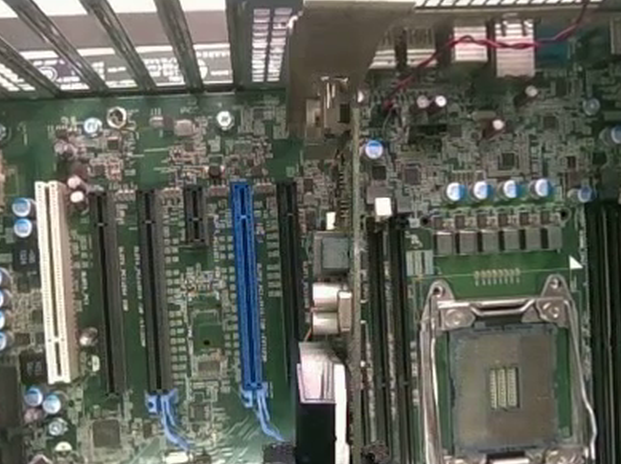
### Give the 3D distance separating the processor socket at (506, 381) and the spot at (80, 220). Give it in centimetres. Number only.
20.7

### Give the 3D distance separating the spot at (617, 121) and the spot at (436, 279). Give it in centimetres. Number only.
11.5

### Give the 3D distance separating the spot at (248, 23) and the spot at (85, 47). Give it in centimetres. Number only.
6.0

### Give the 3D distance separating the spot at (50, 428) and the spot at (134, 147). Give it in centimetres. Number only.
13.0

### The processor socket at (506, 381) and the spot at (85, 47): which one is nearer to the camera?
spot at (85, 47)

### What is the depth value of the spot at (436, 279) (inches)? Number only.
11.4

